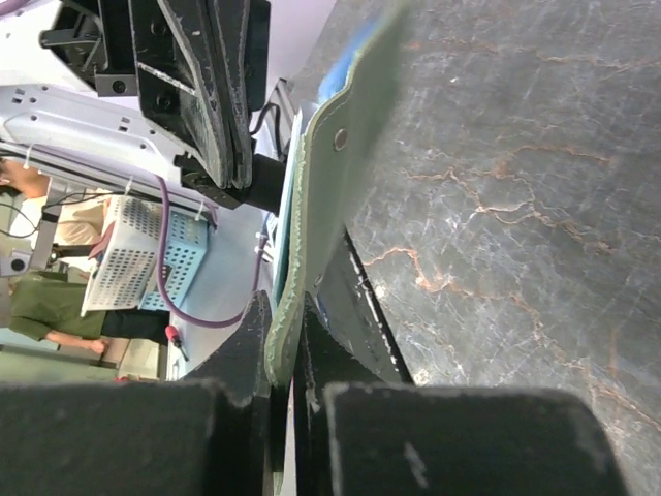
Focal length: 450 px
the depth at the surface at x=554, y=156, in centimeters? It's about 26.4 centimeters away.
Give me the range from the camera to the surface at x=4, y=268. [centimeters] The surface at x=4, y=268 sits about 78.5 centimeters away.
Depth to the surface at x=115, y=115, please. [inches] The camera is 17.5 inches from the surface at x=115, y=115.
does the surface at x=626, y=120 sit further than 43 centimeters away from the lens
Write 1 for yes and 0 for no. 0
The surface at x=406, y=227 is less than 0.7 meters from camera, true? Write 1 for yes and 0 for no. 1
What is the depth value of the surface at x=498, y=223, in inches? Roughly 11.2 inches from the viewpoint.
